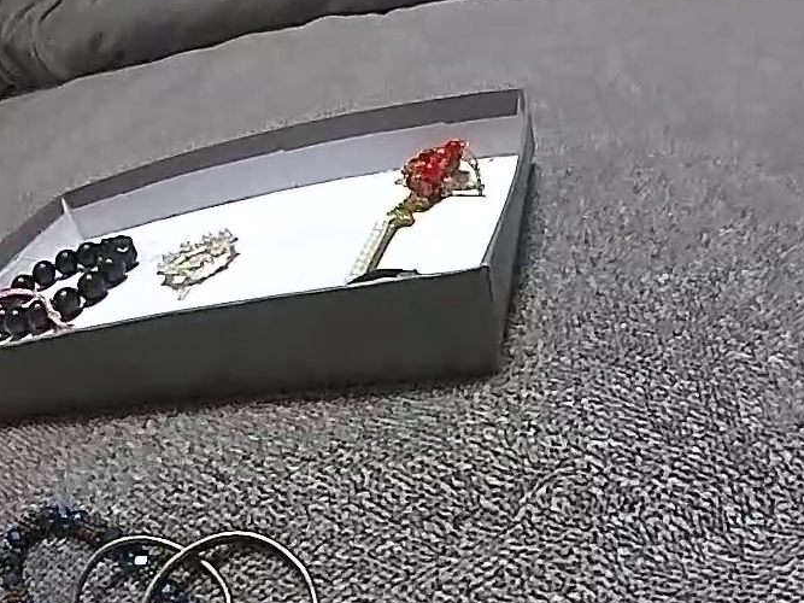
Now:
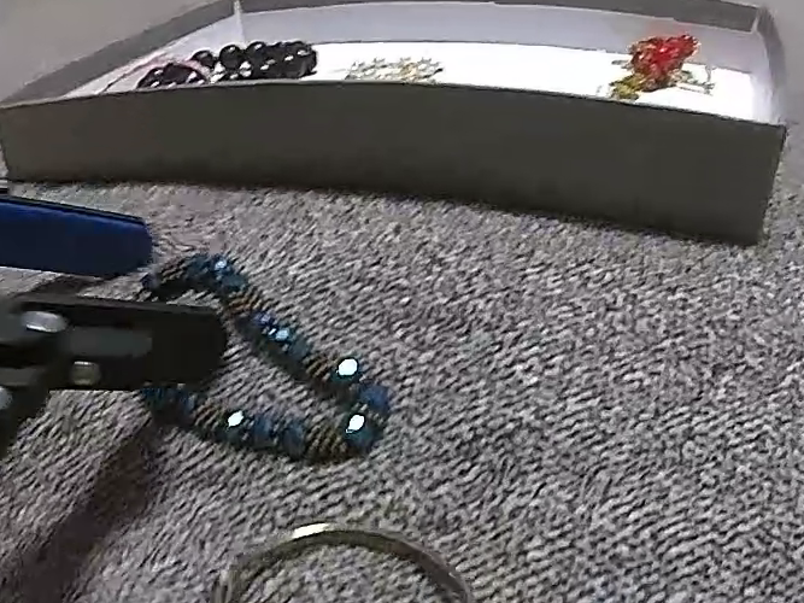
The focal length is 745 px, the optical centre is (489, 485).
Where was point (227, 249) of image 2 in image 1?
[66, 494]
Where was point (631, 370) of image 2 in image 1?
[381, 542]
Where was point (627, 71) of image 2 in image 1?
[405, 192]
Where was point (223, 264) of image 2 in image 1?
[63, 512]
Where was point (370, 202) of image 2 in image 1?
[172, 418]
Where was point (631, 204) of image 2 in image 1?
[380, 371]
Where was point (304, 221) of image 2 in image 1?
[121, 454]
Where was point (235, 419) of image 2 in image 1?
out of view
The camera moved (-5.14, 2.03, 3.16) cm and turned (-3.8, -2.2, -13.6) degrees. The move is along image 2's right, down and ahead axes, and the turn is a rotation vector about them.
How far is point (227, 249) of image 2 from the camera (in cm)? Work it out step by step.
Match in image 1: (66, 494)
Lens distortion: too large to triangulate
Depth ≈ 18.1 cm
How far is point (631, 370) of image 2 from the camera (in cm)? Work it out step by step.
Match in image 1: (381, 542)
Lens distortion: small
Corrected for the turn = (381, 542) rotated by (3.8, 2.2, 13.6) degrees = (406, 469)
Parallax in x = 406 - 631 = -225 px
Pixels from centre = 406 - 489 = -83 px
Depth = (focal length * move right - pixels from centre * move ahead) / parallax = (745 * (-5.14) - (-83) * 3.16) / (-225) = (-3829.3 - (-262.28)) / (-225) = -3567.02 / (-225) = 15.9 cm
